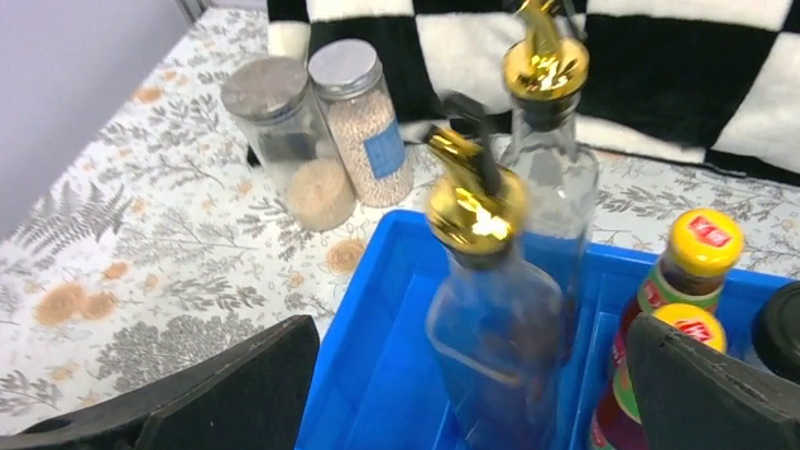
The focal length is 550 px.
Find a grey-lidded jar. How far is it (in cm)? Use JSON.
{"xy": [345, 63], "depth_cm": 43.2}
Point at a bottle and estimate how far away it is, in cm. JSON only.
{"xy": [498, 301], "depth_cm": 22.0}
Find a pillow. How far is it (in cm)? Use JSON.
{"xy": [784, 70], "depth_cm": 42.7}
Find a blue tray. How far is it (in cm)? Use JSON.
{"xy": [378, 443], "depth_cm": 40.8}
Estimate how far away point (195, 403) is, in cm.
8.7
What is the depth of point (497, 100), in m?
0.53
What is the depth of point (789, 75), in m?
0.43
